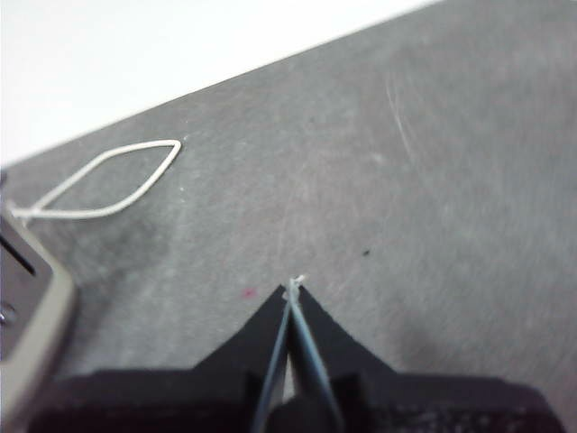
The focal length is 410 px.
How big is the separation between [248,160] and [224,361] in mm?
387

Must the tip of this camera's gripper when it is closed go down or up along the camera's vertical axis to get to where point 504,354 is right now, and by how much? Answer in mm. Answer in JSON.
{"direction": "down", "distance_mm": 44}

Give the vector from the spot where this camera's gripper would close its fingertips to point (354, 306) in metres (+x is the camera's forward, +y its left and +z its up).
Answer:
(0.123, -0.037, -0.032)

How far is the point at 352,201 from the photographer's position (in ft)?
1.11

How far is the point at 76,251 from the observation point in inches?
16.69

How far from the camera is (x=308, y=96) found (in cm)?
54.0

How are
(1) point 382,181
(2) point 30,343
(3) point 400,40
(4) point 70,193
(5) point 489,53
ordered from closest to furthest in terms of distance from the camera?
(2) point 30,343, (1) point 382,181, (5) point 489,53, (4) point 70,193, (3) point 400,40

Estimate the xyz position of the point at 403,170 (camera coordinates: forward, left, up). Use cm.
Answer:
(34.8, -9.2, 3.8)

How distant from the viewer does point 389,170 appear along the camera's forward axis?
1.166ft

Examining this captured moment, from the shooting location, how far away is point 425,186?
1.059 ft

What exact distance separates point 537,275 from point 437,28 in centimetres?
45.7

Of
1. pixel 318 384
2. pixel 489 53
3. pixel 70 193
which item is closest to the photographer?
pixel 318 384

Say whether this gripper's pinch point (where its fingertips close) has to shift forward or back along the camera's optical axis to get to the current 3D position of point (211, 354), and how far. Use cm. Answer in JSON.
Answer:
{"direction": "back", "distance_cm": 4.9}

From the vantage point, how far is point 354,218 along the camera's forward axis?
1.051 ft

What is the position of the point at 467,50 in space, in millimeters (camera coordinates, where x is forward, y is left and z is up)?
(489, -205, 198)

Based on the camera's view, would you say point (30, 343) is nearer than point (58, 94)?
Yes

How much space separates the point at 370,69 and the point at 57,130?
22.22 inches

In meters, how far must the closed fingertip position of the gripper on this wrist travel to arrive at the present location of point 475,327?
0.14

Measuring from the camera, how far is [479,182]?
30.5 centimetres

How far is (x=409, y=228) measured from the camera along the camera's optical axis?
0.960ft

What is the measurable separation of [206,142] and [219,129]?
3.1cm

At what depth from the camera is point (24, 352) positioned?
10.59 inches

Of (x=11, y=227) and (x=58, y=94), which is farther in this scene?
(x=58, y=94)

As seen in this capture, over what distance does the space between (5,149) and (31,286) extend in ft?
1.94

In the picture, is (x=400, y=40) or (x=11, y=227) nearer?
(x=11, y=227)

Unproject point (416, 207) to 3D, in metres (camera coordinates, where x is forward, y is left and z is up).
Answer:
(0.307, -0.091, 0.006)

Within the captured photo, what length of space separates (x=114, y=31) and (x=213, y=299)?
554mm
